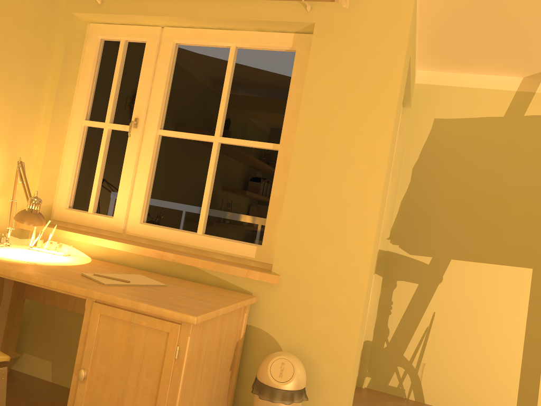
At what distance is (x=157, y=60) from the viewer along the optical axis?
9.02ft

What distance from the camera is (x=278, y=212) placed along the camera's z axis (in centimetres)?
244

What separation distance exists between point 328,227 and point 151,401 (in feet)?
3.51

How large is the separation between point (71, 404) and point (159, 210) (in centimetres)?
116

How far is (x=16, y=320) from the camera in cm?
259

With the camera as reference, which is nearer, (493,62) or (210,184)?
(210,184)

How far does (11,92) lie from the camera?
253 centimetres

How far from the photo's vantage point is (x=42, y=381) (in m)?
2.59

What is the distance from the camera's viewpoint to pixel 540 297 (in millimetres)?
3180

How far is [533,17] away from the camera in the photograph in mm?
2496

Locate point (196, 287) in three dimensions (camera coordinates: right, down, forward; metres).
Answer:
(-0.35, 0.40, 2.21)

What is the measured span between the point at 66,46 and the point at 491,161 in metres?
2.91

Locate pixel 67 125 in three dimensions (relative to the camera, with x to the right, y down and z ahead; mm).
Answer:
(-1249, -477, 2888)

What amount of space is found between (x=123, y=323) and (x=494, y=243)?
2631 mm

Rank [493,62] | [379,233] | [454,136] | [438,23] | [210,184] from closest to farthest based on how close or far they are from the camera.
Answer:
[379,233]
[210,184]
[438,23]
[493,62]
[454,136]

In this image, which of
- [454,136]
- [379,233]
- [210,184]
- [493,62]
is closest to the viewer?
[379,233]

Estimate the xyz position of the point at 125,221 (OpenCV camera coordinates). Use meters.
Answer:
(-0.84, 0.11, 2.71)

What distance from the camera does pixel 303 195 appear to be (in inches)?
89.6

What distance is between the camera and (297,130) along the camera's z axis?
2.31 meters

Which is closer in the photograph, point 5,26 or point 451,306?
point 5,26

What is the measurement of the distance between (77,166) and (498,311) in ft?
9.67

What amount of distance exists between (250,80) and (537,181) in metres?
2.14

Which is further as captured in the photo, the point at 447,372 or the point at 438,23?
the point at 447,372
